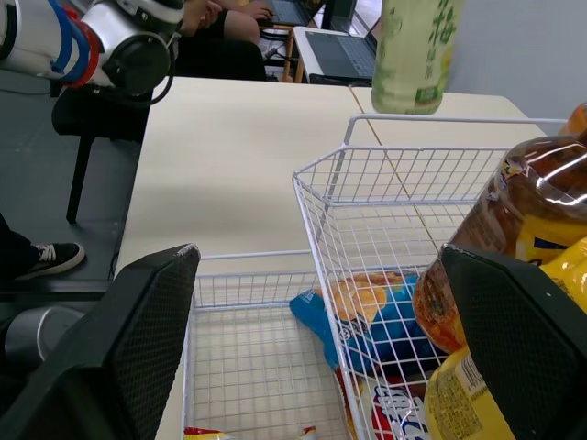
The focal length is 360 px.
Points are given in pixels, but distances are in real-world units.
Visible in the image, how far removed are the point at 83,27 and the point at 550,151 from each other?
0.374 m

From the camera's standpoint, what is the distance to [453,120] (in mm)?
282

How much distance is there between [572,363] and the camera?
59mm

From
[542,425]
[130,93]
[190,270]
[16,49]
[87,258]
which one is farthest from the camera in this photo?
[87,258]

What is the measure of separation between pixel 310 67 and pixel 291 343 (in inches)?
33.72

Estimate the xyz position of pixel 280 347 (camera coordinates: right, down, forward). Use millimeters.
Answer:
(-14, 124, 353)

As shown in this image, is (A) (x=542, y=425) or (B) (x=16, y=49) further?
(B) (x=16, y=49)

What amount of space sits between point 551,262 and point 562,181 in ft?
0.127

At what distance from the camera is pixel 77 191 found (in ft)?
4.068

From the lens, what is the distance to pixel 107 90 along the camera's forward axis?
14.38 inches

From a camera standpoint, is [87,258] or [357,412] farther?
[87,258]

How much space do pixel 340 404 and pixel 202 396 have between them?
0.404 feet

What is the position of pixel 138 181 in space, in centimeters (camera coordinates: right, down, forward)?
(-21.1, -5.5, 48.3)

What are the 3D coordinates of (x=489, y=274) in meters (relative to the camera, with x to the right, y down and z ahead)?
(0.044, 0.012, 0.081)

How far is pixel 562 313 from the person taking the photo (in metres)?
0.064

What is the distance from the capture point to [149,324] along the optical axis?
0.069m

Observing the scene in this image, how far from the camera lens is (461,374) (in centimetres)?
15.7

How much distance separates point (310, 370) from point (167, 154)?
1.210 ft

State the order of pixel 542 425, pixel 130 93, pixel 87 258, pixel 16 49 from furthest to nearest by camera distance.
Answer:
pixel 87 258
pixel 130 93
pixel 16 49
pixel 542 425

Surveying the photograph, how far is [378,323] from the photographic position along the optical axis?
28.9 centimetres

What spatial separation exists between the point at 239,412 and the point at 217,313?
0.101m

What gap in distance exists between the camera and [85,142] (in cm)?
112.6

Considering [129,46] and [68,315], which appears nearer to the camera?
[129,46]
